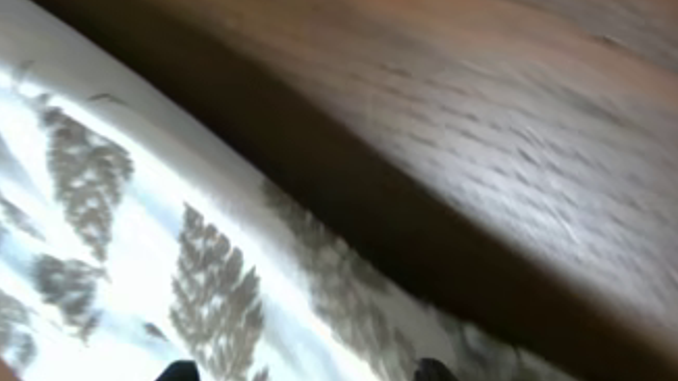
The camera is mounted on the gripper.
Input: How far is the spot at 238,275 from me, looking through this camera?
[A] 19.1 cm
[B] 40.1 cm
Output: A
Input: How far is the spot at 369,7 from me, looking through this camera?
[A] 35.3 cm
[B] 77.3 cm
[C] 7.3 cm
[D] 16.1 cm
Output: D
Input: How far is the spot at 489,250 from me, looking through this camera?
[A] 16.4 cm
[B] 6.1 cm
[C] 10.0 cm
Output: A
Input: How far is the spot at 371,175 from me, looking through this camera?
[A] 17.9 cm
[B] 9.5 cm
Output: A
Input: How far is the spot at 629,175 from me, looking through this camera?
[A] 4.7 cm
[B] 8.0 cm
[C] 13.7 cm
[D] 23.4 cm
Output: C
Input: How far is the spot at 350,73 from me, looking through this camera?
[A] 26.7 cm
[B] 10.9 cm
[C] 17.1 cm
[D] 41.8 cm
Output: C
